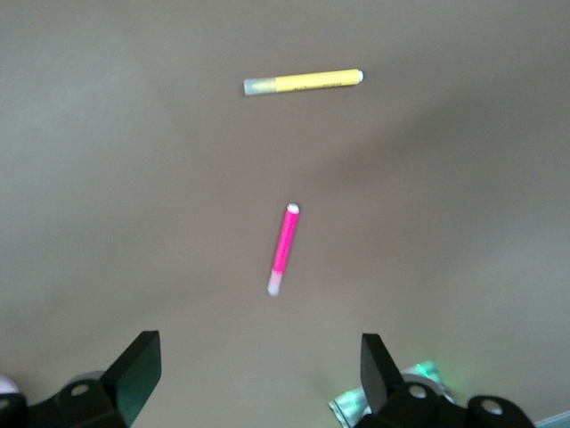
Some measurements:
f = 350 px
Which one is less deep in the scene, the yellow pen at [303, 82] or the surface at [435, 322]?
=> yellow pen at [303, 82]
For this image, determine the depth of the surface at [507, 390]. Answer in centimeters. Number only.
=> 63.7
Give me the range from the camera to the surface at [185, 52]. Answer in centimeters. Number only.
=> 36.6
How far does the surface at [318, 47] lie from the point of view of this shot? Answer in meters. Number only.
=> 0.376
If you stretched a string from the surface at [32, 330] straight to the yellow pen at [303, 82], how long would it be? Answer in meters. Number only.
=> 0.500
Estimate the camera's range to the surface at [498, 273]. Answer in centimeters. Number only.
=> 52.4
